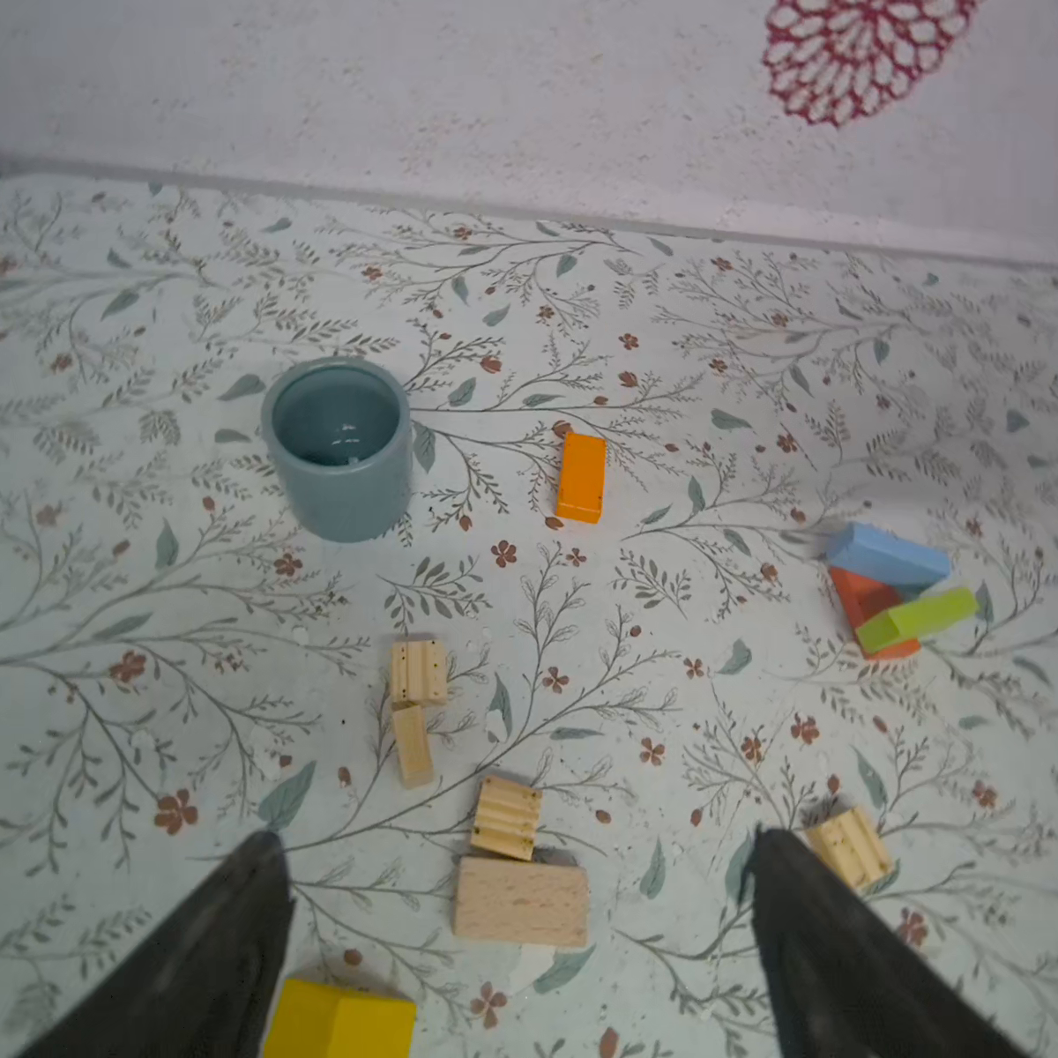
For the grooved block located at x=505, y=816, is its width over 1 centimeter? Return a boolean.
true

What distance is the plain block located at x=523, y=902 from the camera at in cm? Round it. Digits only.
27

Which is at less depth: the grooved block located at x=505, y=816 or the yellow block located at x=339, y=1019?
yellow block

